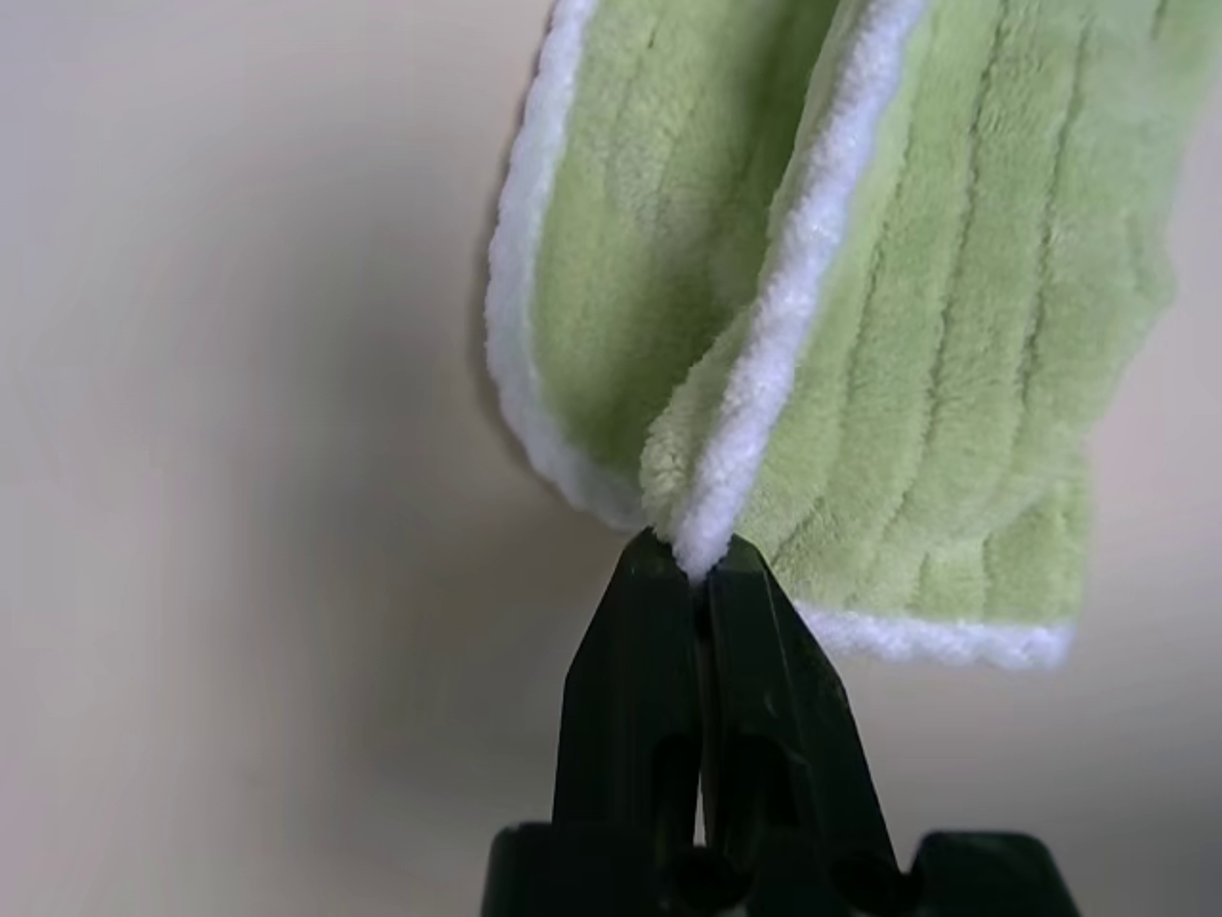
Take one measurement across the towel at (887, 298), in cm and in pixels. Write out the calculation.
True span ≈ 12.6 cm
Edge pixels: (499, 225), (1137, 345)
Apparent span = √((1137 - 499)² + (345 - 225)²) = 649 px
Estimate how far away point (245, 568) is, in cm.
17.0
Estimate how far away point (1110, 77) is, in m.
0.13
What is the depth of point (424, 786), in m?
0.17
